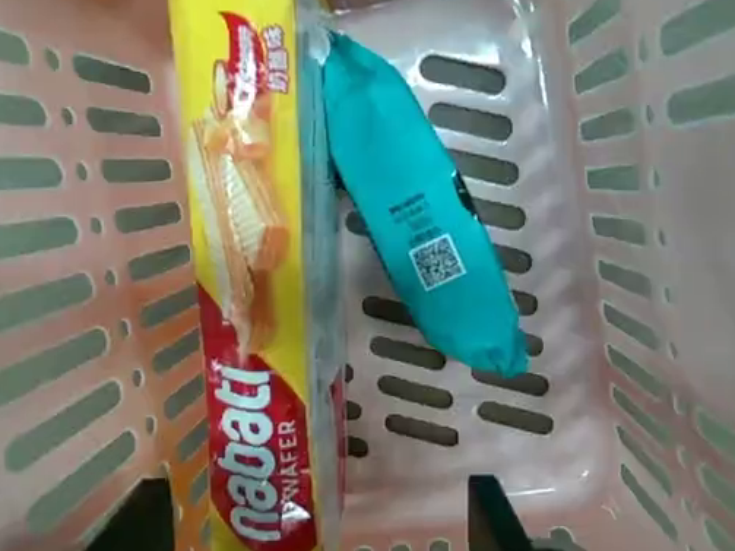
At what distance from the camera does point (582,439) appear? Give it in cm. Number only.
24.3
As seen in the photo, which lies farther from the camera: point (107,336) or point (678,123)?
point (107,336)
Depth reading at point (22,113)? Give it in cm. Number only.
15.0
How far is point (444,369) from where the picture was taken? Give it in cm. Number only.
24.6
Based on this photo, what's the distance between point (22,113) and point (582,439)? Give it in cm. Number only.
23.6
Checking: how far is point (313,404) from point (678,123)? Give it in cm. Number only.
12.0
